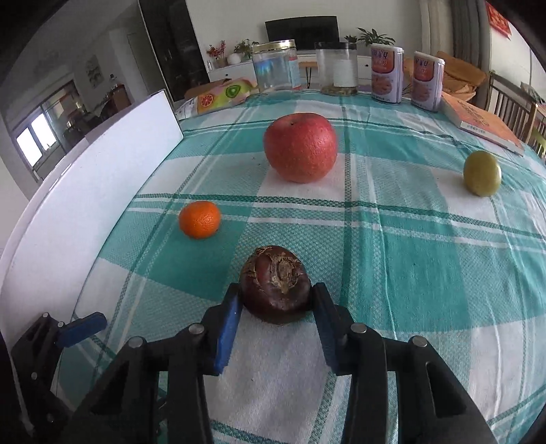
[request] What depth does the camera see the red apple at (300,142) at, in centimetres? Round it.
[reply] Maybe 15cm.
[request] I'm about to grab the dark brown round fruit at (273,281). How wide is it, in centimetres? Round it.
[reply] It measures about 4cm.
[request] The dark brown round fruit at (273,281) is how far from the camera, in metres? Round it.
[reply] That's 0.11m.
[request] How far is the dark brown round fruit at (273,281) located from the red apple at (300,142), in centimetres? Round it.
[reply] It comes to 10cm.
